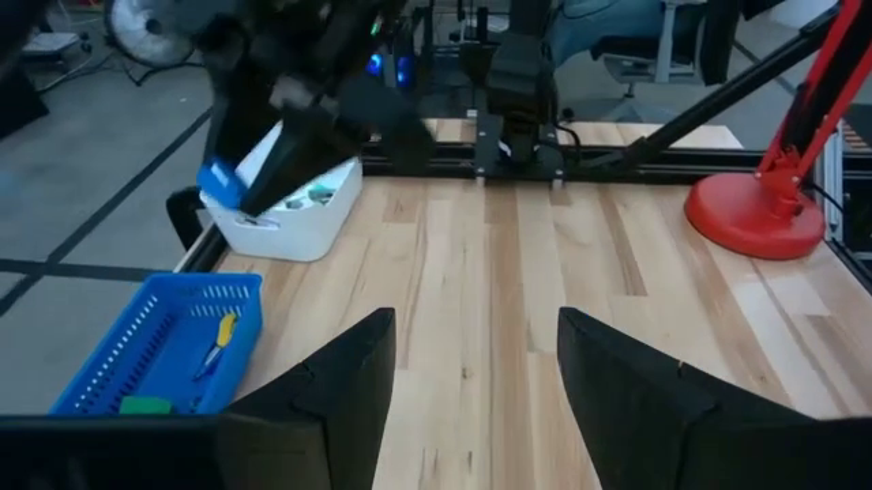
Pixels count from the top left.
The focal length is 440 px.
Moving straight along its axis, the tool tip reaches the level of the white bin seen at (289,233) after 36.6 cm.
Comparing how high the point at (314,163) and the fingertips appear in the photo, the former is higher.
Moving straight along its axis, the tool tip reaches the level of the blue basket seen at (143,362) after 24.2 cm.
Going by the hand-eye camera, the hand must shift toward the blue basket down.
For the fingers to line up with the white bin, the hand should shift 17.6 cm to the left.
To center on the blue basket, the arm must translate left.
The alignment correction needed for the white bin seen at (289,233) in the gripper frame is 17.6 cm to the left and 9.4 cm down.
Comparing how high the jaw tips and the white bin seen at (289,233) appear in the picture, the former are lower.
